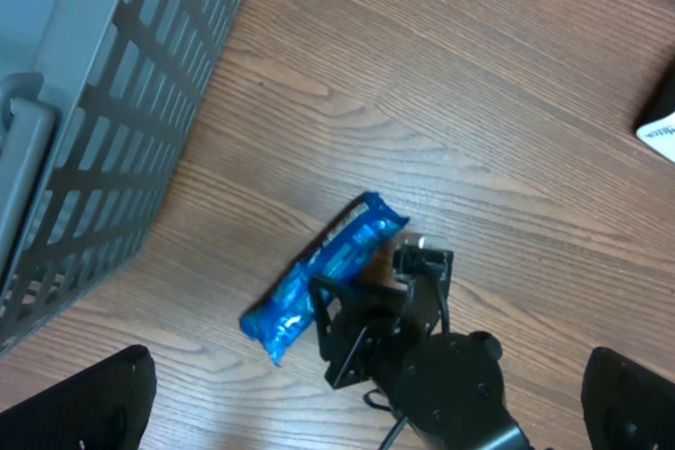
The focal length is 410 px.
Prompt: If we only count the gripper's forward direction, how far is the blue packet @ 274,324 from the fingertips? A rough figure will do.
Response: roughly 23 cm

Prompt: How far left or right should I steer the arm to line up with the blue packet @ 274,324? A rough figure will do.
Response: left 8 cm

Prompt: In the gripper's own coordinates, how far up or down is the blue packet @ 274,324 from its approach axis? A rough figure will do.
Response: down 18 cm

